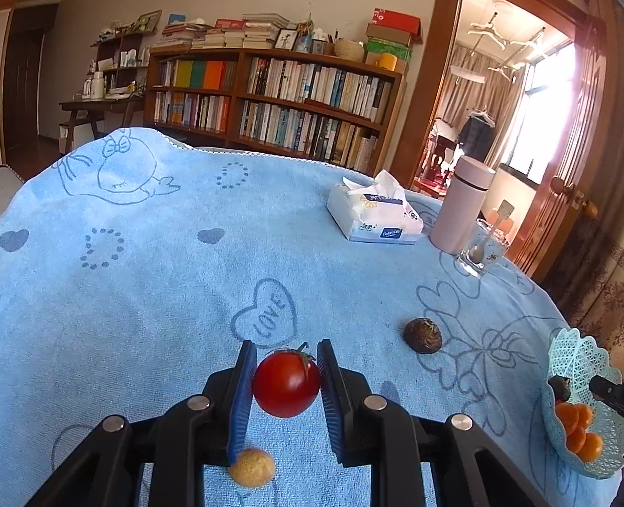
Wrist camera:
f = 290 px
[request] is the red tomato located at x=286, y=383 closer than 20 centimetres to the camera
A. No
B. Yes
[reply] B.
[request] Is the dark brown round fruit located at x=423, y=336 nearer the camera than the spot at pixel x=127, y=345, or is it the reverse?
A. the spot at pixel x=127, y=345
B. the dark brown round fruit located at x=423, y=336
[reply] A.
[request] Distance of the blue towel located at x=150, y=294 from the lens?
A. 22.1 centimetres
B. 47.9 centimetres
[reply] A.
[request] When you look at this picture and think about how far things are from the camera, which would you say is nearer, the spot at pixel x=299, y=445 or the spot at pixel x=460, y=114?
A. the spot at pixel x=460, y=114
B. the spot at pixel x=299, y=445
[reply] B.
[request] I'm wondering how far the small tan round fruit located at x=252, y=468 is from the blue towel located at x=150, y=294.
A. 17.0 centimetres
B. 32.9 centimetres
[reply] A.
[request] Tell me which of the small tan round fruit located at x=252, y=468 and the spot at pixel x=509, y=282 sits nearer to the lens.
A. the spot at pixel x=509, y=282
B. the small tan round fruit located at x=252, y=468
[reply] B.
[request] So which is further, the spot at pixel x=195, y=286 or the spot at pixel x=517, y=168?
A. the spot at pixel x=195, y=286
B. the spot at pixel x=517, y=168
[reply] B.
[request] Quick one: depth of the spot at pixel x=151, y=261?
A. 40.0 centimetres
B. 16.0 centimetres
C. 25.3 centimetres
[reply] C.
